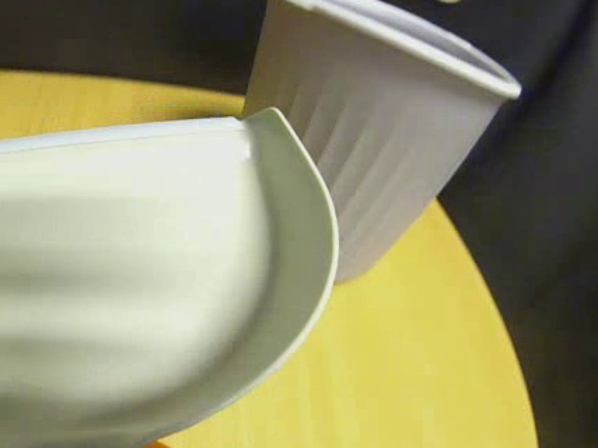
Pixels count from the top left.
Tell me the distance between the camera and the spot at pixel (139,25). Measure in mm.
~432 mm
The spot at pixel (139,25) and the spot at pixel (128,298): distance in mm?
~415 mm
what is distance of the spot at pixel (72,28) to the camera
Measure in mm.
~409 mm
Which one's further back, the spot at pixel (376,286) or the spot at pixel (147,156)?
the spot at pixel (376,286)
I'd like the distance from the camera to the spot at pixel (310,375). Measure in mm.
~334 mm
